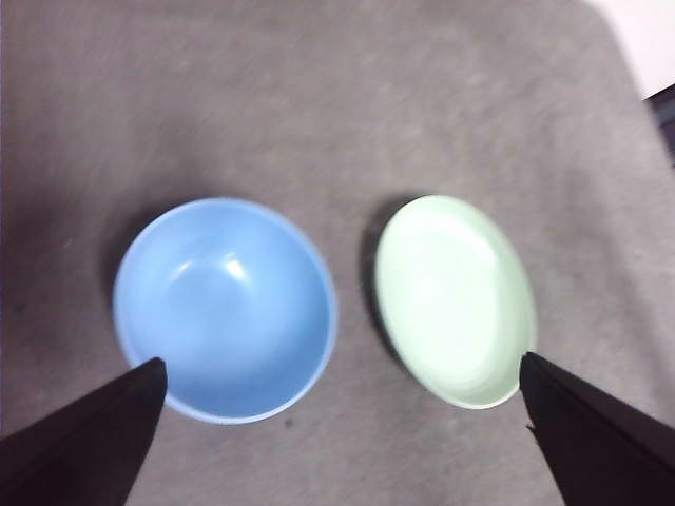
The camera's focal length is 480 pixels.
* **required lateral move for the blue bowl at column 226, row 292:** left
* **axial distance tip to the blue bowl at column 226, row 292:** 20.7 cm
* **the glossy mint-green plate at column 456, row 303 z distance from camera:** 46.6 cm
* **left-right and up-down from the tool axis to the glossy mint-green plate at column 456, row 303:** 10.7 cm to the right, 13.7 cm down
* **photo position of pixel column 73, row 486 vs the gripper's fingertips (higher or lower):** lower
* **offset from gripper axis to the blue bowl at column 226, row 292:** 8.7 cm to the left, 7.6 cm down
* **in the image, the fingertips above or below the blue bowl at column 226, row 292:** below
